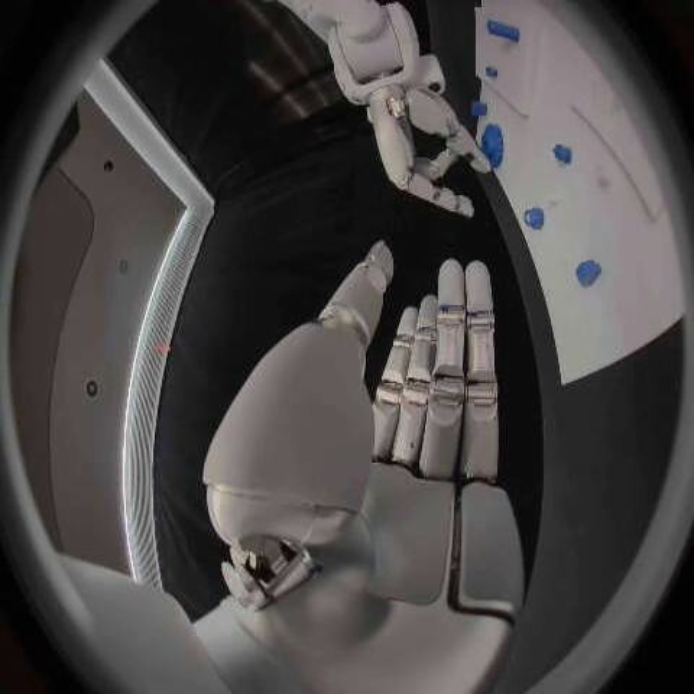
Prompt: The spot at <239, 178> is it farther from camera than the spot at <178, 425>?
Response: yes

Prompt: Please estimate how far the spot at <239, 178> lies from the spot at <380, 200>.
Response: Just about 134.9 cm.

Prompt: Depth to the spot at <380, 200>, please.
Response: I'd estimate 81.0 cm.

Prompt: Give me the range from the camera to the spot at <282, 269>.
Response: The depth is 87.6 cm.

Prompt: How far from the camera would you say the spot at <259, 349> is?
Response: About 79.5 cm from the camera.

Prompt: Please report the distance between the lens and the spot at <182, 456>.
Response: 79.5 cm, roughly.

